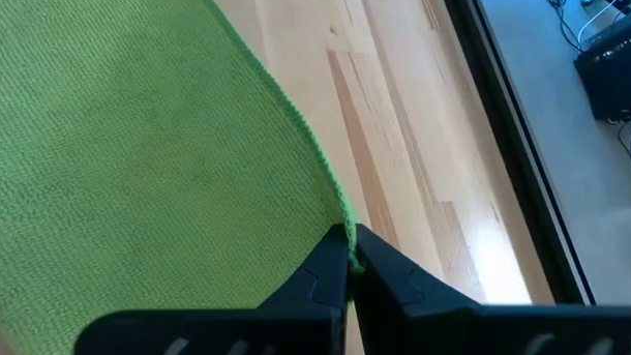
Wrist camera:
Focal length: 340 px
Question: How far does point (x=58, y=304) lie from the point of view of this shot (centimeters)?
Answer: 12.6 centimeters

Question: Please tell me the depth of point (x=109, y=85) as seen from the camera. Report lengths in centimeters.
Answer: 15.5 centimeters

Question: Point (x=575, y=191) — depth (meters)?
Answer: 1.751 meters

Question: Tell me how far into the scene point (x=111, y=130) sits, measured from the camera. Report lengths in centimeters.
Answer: 15.1 centimeters

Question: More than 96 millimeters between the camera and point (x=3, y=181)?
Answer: yep

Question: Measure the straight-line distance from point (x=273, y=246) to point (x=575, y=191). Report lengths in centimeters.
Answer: 212.8 centimeters

